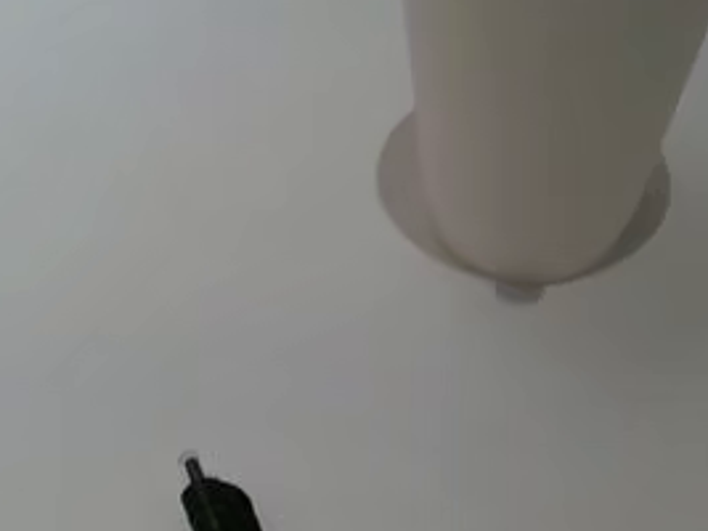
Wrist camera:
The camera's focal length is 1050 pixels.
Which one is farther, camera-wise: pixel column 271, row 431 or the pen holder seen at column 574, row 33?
Pixel column 271, row 431 lies farther out.
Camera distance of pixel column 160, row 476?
Roughly 26.3 centimeters.
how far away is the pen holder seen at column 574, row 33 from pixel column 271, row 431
Just about 12.4 centimeters.
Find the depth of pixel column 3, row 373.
Depth: 28.3 centimeters.
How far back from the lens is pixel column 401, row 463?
That's 26.8 centimeters.
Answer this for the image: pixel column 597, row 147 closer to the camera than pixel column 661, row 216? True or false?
true
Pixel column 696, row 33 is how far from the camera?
Roughly 25.2 centimeters from the viewpoint.
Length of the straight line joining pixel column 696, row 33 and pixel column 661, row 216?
It's about 8.7 centimeters.
